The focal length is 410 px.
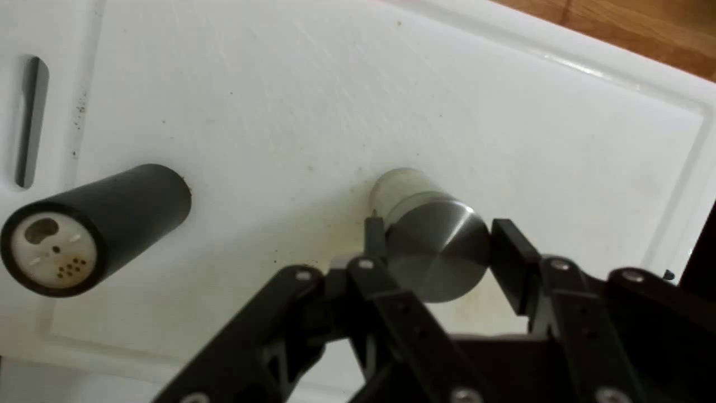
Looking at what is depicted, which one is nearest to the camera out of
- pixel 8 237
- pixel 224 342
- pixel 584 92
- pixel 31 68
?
pixel 224 342

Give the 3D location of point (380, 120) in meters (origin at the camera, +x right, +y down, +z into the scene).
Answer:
(0.011, -0.049, 0.242)

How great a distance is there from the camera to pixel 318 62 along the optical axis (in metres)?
0.232

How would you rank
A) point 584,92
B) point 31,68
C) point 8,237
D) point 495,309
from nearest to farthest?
point 8,237, point 31,68, point 584,92, point 495,309

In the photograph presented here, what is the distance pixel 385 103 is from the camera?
0.790 feet

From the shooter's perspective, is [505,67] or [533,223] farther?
[533,223]

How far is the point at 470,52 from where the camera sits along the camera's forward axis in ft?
0.792

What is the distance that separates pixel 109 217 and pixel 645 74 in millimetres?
305

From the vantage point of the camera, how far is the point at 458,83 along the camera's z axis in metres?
0.244

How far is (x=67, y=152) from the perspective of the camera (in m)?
0.227

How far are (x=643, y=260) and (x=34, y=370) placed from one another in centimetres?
43.6

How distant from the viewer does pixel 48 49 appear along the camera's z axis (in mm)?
216

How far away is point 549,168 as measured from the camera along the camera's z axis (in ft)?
0.859

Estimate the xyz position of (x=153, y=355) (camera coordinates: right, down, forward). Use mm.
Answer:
(-132, 97, 260)

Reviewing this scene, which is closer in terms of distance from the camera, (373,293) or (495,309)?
(373,293)

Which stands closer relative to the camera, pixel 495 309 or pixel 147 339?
pixel 147 339

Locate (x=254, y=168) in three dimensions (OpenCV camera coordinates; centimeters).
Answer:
(-6.3, -2.0, 24.0)

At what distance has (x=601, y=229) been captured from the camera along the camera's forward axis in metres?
0.276

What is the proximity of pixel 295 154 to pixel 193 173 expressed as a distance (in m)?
0.059

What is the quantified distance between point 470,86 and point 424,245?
4.97 inches

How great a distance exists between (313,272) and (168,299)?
0.174 metres

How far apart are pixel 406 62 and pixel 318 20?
0.055 metres

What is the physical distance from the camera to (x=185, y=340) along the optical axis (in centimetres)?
26.0
